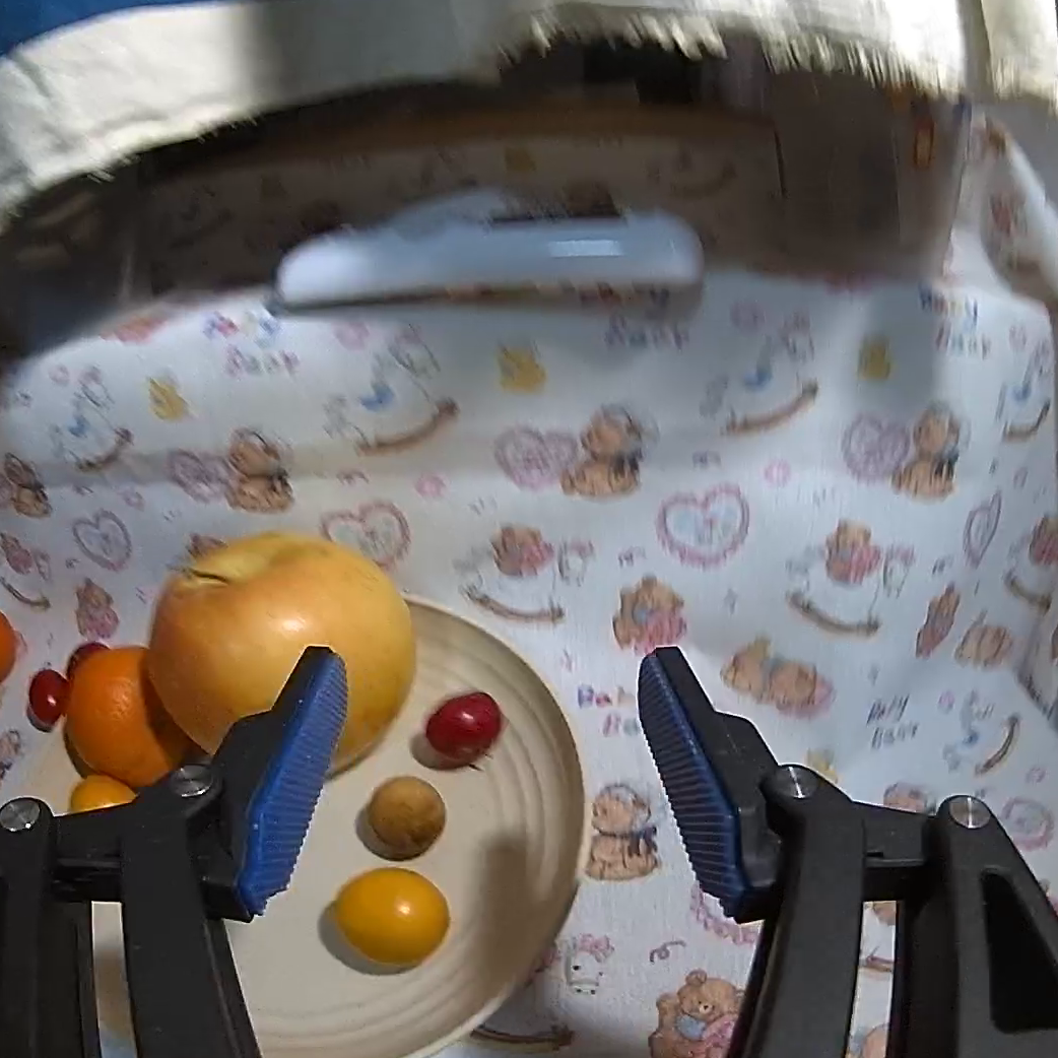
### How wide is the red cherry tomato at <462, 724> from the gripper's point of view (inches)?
1.0

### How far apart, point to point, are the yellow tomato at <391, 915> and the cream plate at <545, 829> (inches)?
2.2

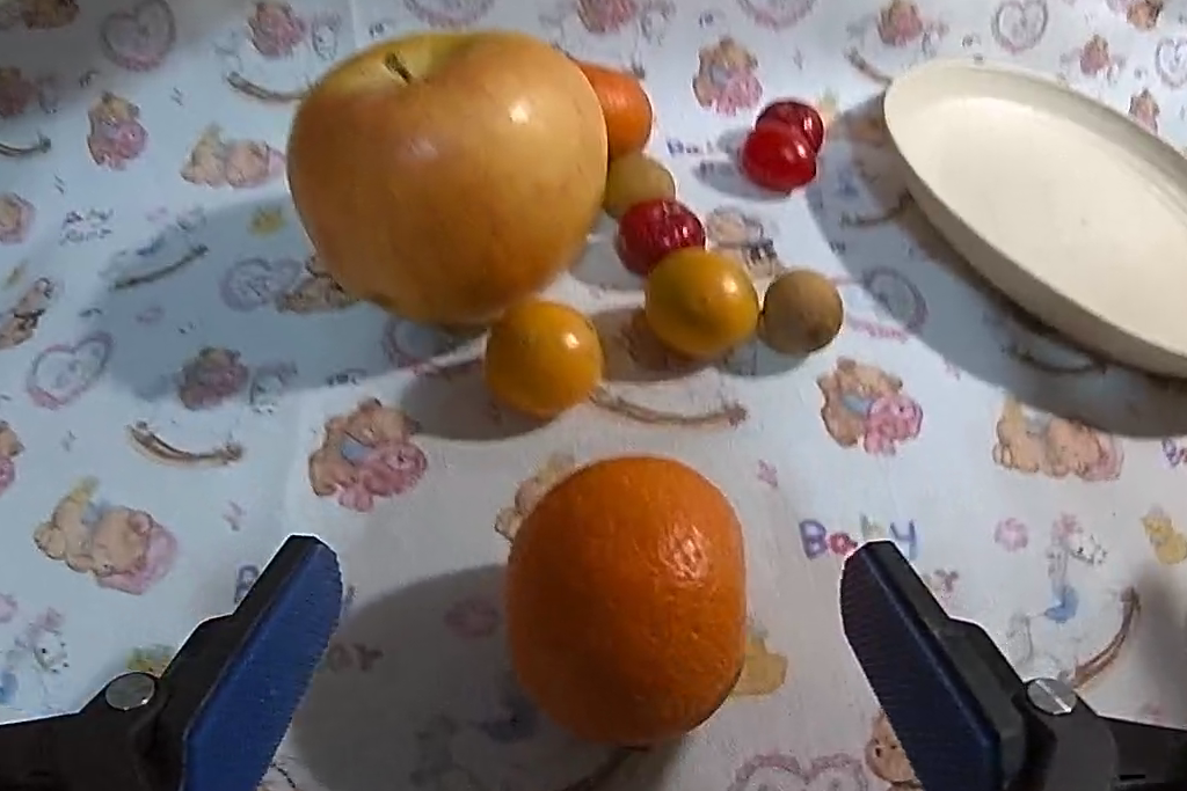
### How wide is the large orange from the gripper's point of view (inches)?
1.5

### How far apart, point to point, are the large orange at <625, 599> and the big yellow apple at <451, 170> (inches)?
3.7

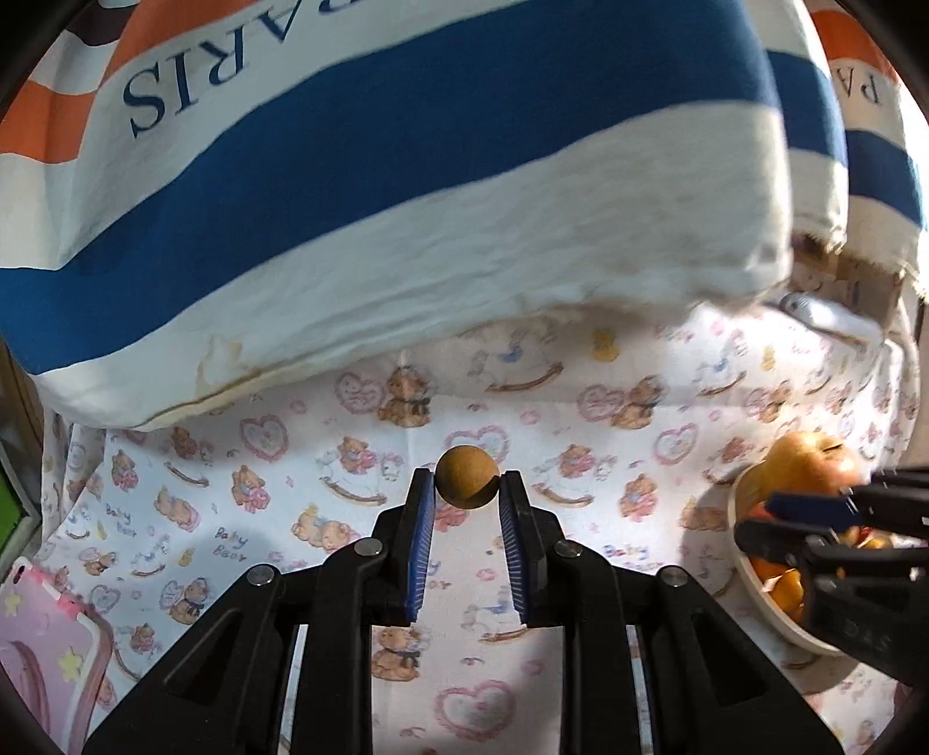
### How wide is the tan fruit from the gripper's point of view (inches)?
0.9

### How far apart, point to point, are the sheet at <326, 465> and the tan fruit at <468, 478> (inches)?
4.7

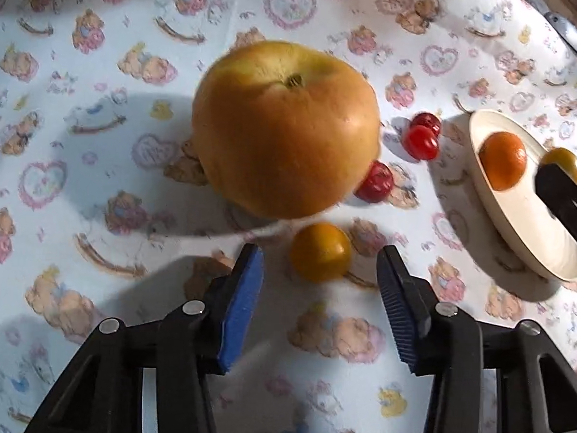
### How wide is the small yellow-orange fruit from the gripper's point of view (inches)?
1.1

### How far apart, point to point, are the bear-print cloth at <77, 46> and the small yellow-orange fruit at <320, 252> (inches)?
8.8

